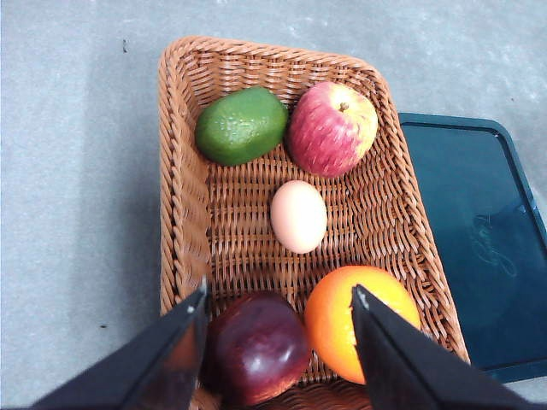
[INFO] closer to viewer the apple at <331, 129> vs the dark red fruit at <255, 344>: the dark red fruit
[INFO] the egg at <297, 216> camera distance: 290mm
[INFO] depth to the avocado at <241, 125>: 290mm
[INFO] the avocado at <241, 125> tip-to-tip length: 78mm
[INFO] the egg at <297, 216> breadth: 43mm
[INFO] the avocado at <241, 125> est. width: 52mm
